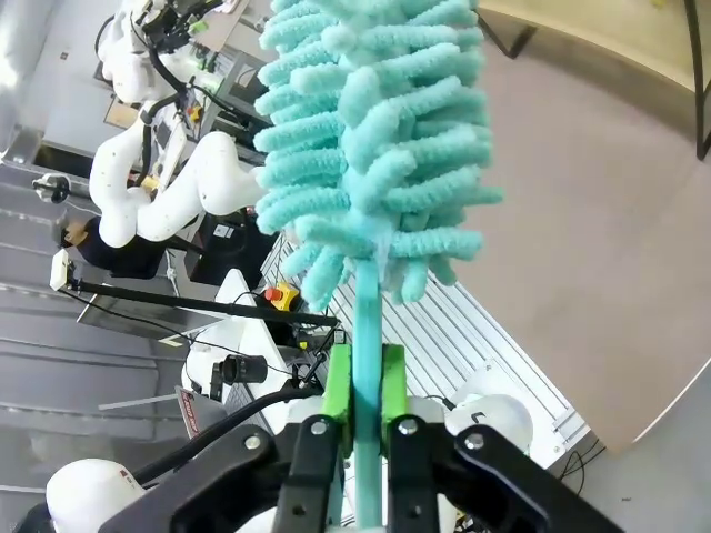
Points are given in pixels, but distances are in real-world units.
range the spot at x=412, y=158 to the spot at x=383, y=22	4.4 centimeters
the spot at x=340, y=58 depth estimate	10.5 centimeters
dist the spot at x=20, y=267 to the spot at x=340, y=58	435.7 centimeters
the spot at x=20, y=267 or the spot at x=231, y=260 nearer camera	The spot at x=231, y=260
